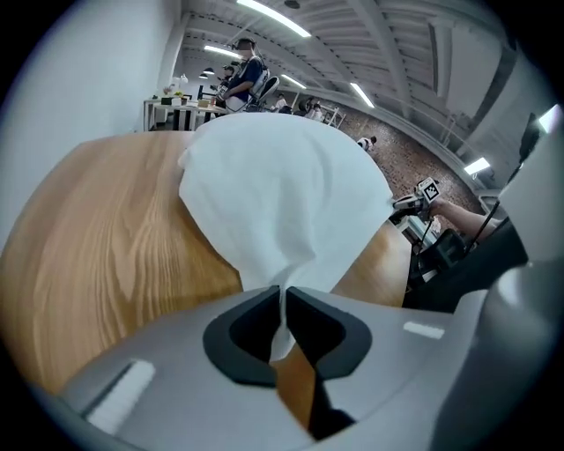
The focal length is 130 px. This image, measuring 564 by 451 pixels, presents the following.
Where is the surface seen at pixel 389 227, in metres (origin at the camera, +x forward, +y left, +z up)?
(0.480, -0.467, -0.020)

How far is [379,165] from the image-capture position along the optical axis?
352.4 cm

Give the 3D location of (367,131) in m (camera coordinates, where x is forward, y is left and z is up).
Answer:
(3.517, -2.938, 3.119)

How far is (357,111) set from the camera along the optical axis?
3514mm

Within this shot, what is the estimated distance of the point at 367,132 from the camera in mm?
3504

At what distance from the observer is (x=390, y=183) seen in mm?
3393

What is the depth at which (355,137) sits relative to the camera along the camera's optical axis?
3.867m

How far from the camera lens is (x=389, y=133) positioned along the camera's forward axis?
3020mm

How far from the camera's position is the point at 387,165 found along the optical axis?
333.7cm

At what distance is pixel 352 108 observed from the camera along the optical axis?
3.605 meters

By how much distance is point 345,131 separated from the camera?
408.4 centimetres

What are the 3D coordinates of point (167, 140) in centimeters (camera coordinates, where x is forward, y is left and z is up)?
(30.3, 35.6, 26.2)
